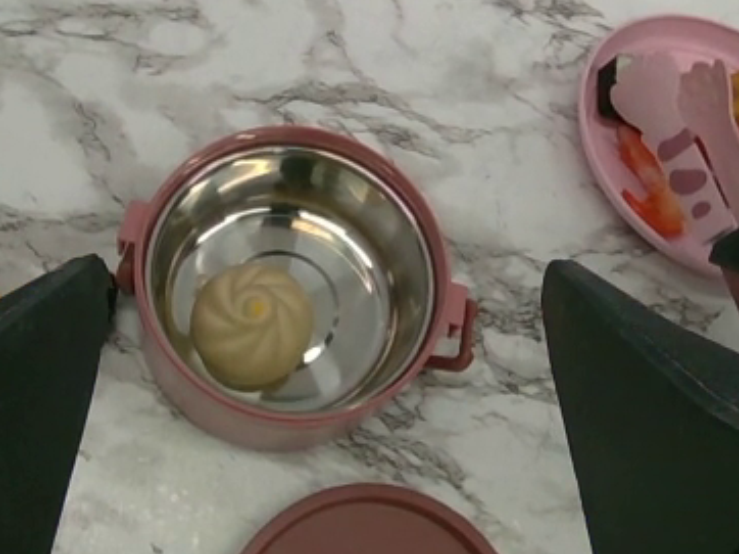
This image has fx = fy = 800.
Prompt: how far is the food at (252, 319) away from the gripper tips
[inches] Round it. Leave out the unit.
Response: 9

